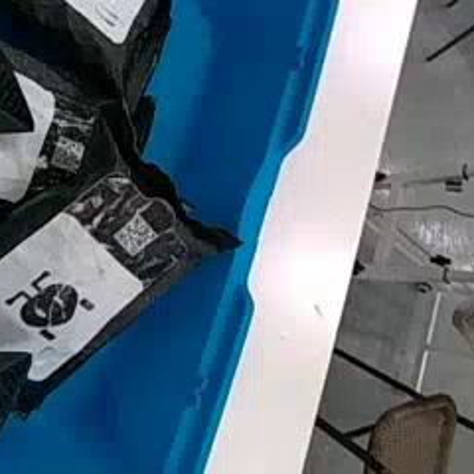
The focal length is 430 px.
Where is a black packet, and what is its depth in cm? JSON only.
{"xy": [46, 285], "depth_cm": 17.1}
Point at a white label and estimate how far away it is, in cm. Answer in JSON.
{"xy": [34, 309], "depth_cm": 17.2}
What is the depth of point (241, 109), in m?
0.24
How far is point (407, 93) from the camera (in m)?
1.94
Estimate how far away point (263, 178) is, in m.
0.22
